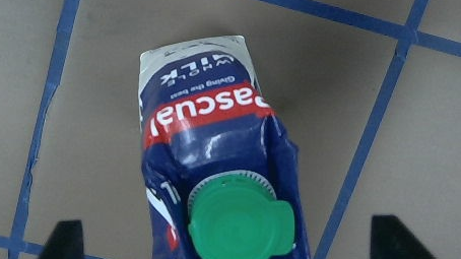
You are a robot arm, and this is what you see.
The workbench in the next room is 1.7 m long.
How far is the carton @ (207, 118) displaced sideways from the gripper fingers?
left 5 mm
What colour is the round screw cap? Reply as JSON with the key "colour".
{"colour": "green"}
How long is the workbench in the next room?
1.7 m
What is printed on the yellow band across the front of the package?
The band is red, not yellow, and it reads "pascual".
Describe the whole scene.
A mostly blue and white Pascual milk package with a screw cap rests on a grey-brown surface. Strips of blue tape cross the surface around it. Blurry dark shapes, probably the gripper's fingertips, show at the lower left and lower right edges.
